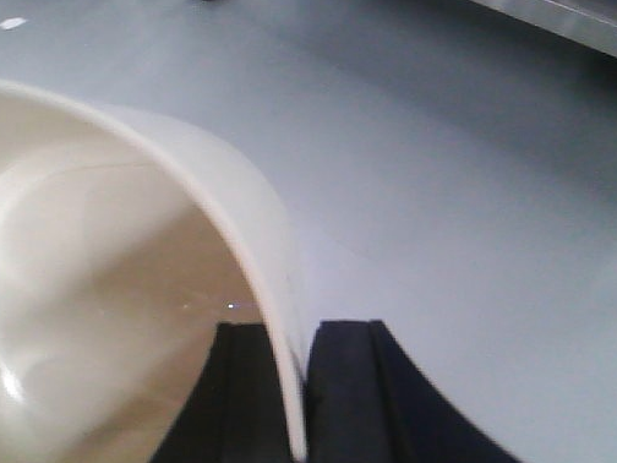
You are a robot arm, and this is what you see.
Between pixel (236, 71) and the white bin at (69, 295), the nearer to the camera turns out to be the white bin at (69, 295).
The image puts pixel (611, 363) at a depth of 111 cm.
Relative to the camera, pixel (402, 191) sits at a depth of 130 cm.
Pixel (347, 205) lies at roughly 130 cm from the camera.
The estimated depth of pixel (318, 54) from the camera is 151 cm.
